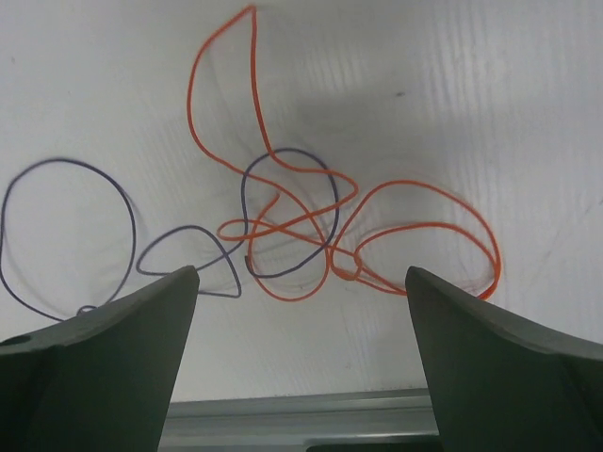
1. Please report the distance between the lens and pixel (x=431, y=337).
11.9 cm.
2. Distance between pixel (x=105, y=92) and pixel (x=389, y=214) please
17.0 cm.
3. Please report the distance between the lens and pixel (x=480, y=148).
17.3 cm.
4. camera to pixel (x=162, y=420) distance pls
11.4 cm.
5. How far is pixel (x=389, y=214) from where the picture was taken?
19.6 cm.
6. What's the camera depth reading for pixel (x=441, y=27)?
15.7 cm.
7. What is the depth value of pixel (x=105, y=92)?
20.2 cm.
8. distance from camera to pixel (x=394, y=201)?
19.2 cm.
